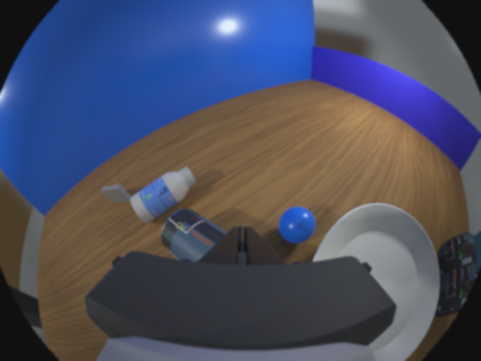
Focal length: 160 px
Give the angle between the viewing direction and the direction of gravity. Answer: approximately 41°
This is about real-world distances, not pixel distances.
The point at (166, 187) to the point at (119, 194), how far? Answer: approximately 112mm
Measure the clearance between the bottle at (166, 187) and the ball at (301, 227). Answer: approximately 122mm
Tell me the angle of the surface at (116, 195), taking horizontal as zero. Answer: approximately 90°
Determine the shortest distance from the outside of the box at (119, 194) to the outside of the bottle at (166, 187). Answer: approximately 41mm
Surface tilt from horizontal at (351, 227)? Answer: approximately 42°
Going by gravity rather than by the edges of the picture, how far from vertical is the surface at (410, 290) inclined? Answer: approximately 90°
